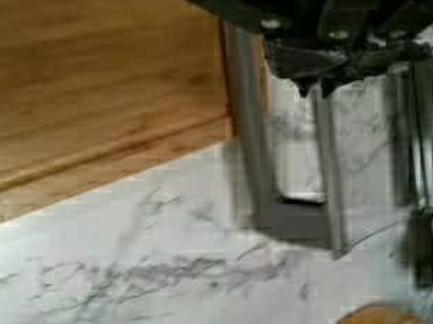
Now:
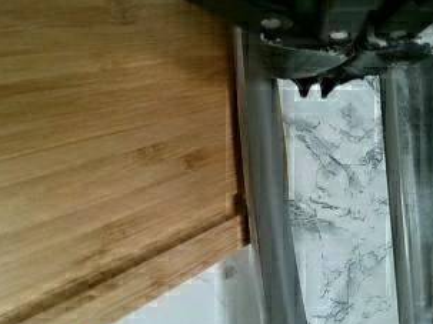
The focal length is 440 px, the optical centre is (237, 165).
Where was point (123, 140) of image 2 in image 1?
[151, 65]
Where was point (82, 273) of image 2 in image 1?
[131, 139]
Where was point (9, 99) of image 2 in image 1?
[87, 40]
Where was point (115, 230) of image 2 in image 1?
[149, 117]
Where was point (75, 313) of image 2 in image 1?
[128, 159]
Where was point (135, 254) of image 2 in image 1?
[161, 132]
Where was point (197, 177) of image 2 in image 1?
[200, 90]
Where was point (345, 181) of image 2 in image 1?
hidden
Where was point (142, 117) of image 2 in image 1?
[162, 51]
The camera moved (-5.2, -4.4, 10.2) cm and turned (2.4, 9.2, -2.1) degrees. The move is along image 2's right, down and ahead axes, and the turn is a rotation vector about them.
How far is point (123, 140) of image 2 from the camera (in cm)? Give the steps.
In image 1: (151, 65)
Lens distortion: small
Corrected for the turn = (151, 65) rotated by (-2.4, -9.2, 2.1) degrees = (79, 76)
Disparity in y = 76 - 140 = -64 px
Pixels from centre = 76 - 165 = -89 px
Depth = (focal length · move down - pixels from centre · move ahead) / disparity = (440 · (-4.4) - (-89) · 10.2) / (-64) = (-1936 - (-907.8)) / (-64) = -1028.2 / (-64) = 16.1 cm
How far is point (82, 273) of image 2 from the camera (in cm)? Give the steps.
In image 1: (131, 139)
Lens distortion: small
Corrected for the turn = (131, 139) rotated by (-2.4, -9.2, 2.1) degrees = (54, 151)
Disparity in y = 151 - 273 = -122 px
Pixels from centre = 151 - 165 = -14 px
Depth = (focal length · move down - pixels from centre · move ahead) / disparity = (440 · (-4.4) - (-14) · 10.2) / (-122) = (-1936 - (-142.8)) / (-122) = -1793.2 / (-122) = 14.7 cm
